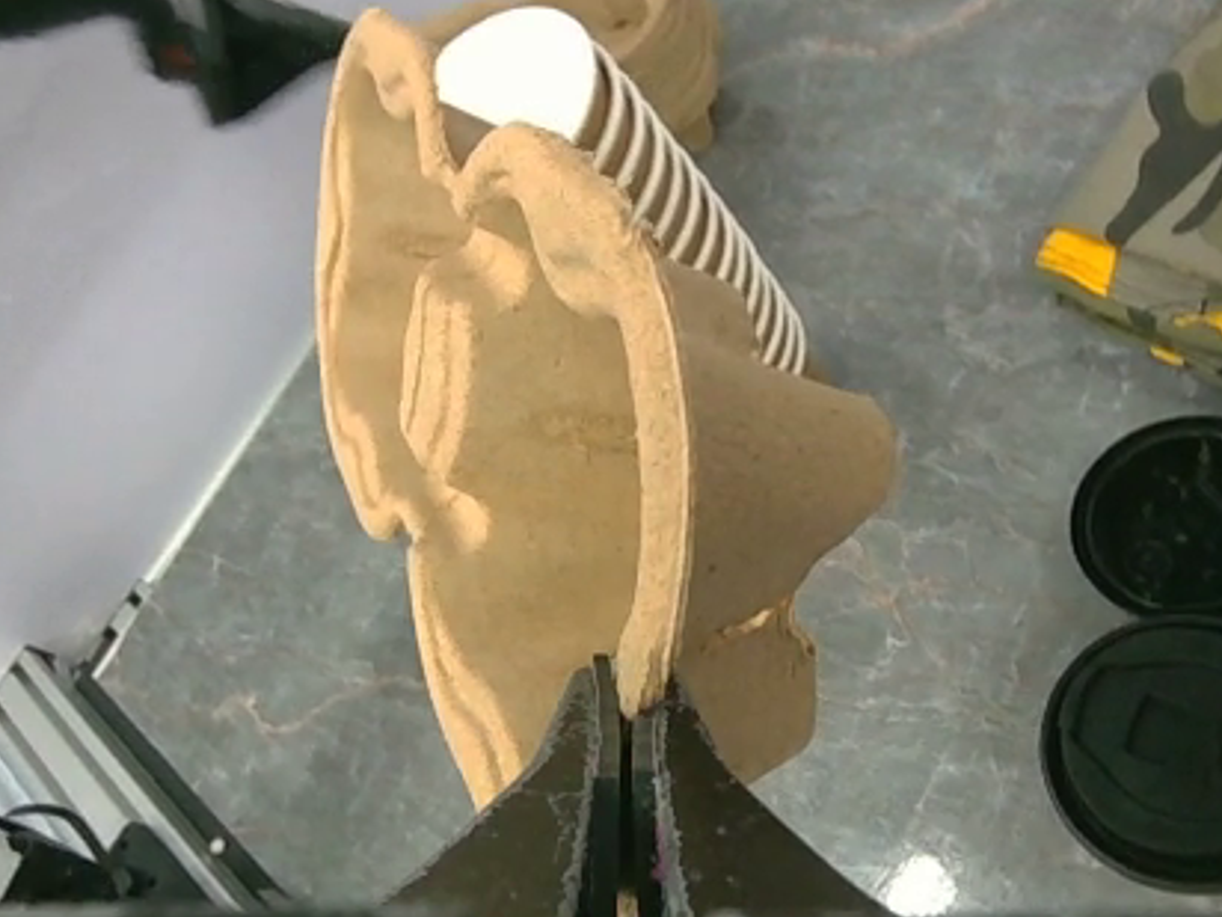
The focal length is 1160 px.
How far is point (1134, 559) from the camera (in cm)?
47.8
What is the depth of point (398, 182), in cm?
27.1
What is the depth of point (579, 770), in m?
0.106
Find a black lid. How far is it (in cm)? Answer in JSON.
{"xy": [1190, 740], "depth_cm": 35.5}
